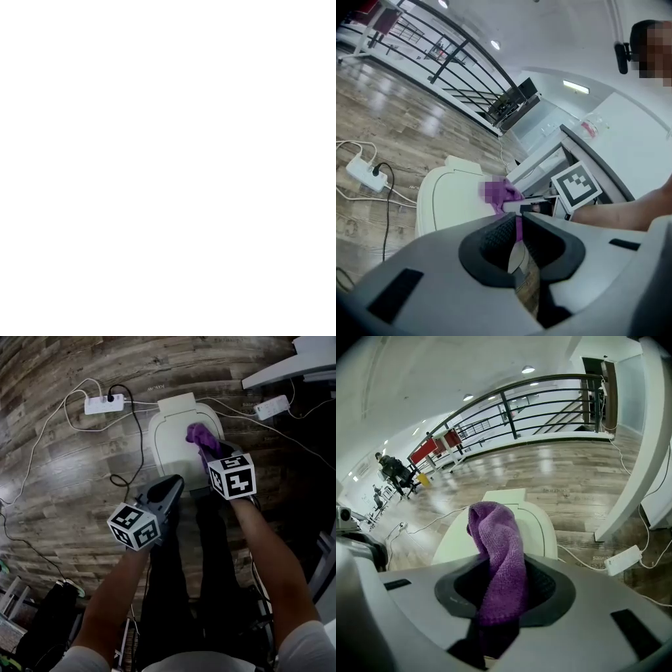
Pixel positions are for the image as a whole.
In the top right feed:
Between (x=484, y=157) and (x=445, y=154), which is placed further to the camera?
(x=484, y=157)

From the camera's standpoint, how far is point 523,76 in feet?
10.353

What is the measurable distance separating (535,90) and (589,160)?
503.0cm

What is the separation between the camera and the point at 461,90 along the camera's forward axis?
232.2 cm

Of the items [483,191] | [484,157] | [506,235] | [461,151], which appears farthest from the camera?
[484,157]

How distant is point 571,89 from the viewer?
8.203 ft

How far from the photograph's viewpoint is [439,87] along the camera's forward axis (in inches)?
49.90

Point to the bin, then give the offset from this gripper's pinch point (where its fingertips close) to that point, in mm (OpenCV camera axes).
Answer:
[449,201], offset (-119, 8, 54)

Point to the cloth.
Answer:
(499, 192)

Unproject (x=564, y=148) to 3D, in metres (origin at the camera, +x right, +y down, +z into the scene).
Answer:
(0.382, -0.125, 0.558)

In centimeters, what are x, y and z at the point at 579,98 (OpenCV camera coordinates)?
(256.2, -245.8, 243.8)

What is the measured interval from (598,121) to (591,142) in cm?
23.9

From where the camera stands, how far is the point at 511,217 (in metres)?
0.098

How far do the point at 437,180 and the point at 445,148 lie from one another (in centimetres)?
76.0

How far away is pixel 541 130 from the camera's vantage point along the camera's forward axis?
361.8cm

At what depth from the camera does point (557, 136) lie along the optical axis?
0.473 meters

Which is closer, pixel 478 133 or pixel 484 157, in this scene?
pixel 484 157

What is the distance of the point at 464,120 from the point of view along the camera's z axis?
1459mm

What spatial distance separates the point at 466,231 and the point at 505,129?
2355 mm
